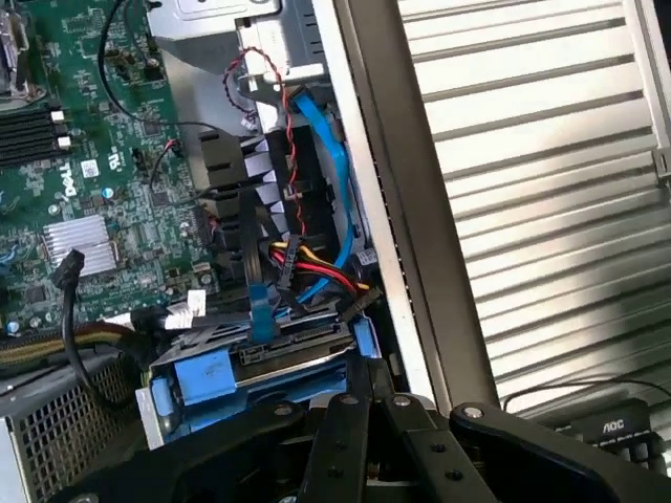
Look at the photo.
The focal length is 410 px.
### Is the disk near (299, 341) nearer than 300 millimetres to the camera or not? Answer yes or no.
yes

### Point (237, 476) and point (258, 108): how much farther off is the second one, in millimeters? Tell me briefly.
The range offset of point (258, 108) beyond point (237, 476) is 177 millimetres.

### Estimate the distance between the camera and point (518, 270). (Unit: millimeters) Use a full sentence.
In this image, the depth of point (518, 270) is roughly 410 millimetres.

### Of the two, point (315, 232) and point (459, 395), which is closest to the camera? Use a full sentence.
For point (315, 232) versus point (459, 395), closer to the camera is point (459, 395).

### What distance separates point (488, 156) from the camera, in millimeters? Use a full sentence.
In this image, the depth of point (488, 156) is roughly 406 millimetres.

### how far away is point (576, 332) from the camera in this shot
(Unit: millimeters) Tell me briefly.
In camera coordinates, point (576, 332) has a depth of 418 millimetres.

